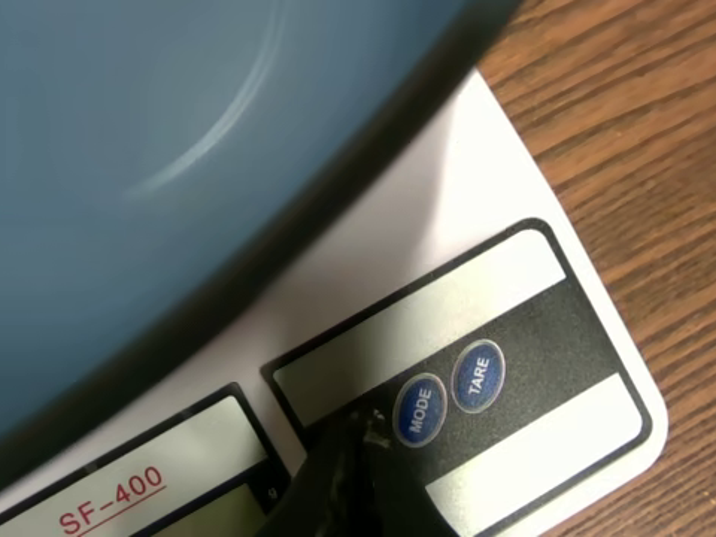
Relative to the camera, is the spot at [169, 345] farther off than the spot at [518, 121]?
A. Yes B. No
Answer:
B
Is the spot at [67, 246] out past 6.6 centimetres from the camera?
A. Yes B. No
Answer:
A
Work out how far the spot at [467, 227] is from the camera's viewpoint.
A. 14.8 centimetres B. 10.3 centimetres C. 30.6 centimetres D. 21.3 centimetres
Answer:
B
Check whether the distance from the camera to the spot at [112, 81] is below 21 centimetres.
A. No B. Yes
Answer:
B
